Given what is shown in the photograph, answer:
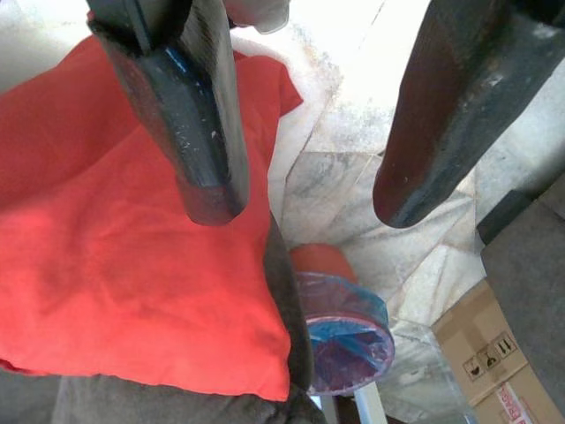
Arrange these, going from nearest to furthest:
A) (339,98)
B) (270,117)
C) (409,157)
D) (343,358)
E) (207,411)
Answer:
(409,157), (207,411), (270,117), (339,98), (343,358)

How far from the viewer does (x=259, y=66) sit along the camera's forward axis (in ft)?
1.832

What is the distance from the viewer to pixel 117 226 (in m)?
0.258

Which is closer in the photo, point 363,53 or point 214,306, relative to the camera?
point 214,306

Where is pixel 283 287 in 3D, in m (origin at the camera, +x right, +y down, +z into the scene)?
(-0.002, 0.103, 0.503)

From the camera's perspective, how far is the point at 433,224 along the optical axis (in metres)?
0.842

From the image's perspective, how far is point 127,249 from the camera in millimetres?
253

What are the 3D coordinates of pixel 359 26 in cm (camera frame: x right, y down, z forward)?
(12.9, -32.6, 59.4)

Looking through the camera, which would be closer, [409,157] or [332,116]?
[409,157]

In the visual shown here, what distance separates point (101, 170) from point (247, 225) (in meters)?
0.129

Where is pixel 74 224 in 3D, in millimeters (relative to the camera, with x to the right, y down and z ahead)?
(-150, 6, 247)

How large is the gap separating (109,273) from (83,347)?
0.166 ft

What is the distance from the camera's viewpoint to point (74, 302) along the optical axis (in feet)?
0.750

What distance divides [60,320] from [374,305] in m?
0.573

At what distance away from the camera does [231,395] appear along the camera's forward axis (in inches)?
11.86

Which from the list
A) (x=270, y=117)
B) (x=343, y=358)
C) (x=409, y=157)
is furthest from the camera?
(x=343, y=358)

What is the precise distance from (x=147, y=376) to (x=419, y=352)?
109.9cm

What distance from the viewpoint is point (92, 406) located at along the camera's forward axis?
0.296 m

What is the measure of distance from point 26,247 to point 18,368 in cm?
8.8

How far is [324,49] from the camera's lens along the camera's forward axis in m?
0.612

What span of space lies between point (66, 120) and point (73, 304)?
17.4 centimetres

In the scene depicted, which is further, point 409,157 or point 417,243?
point 417,243

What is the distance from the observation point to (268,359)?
0.274 metres
